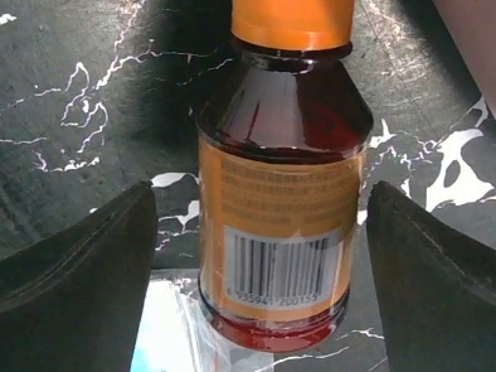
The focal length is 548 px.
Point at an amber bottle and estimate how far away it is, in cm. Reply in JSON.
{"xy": [282, 129], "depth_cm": 11.8}
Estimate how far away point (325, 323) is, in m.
0.14
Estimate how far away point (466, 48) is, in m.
0.14
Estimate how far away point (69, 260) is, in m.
0.09
